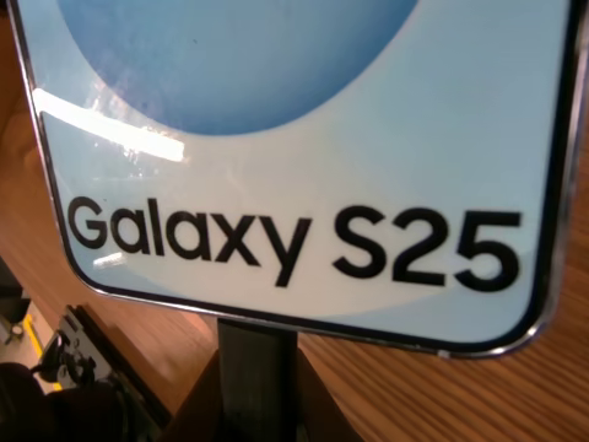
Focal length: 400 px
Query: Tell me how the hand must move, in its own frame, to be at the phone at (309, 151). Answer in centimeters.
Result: 0.7 right, 5.7 up, 2.0 back
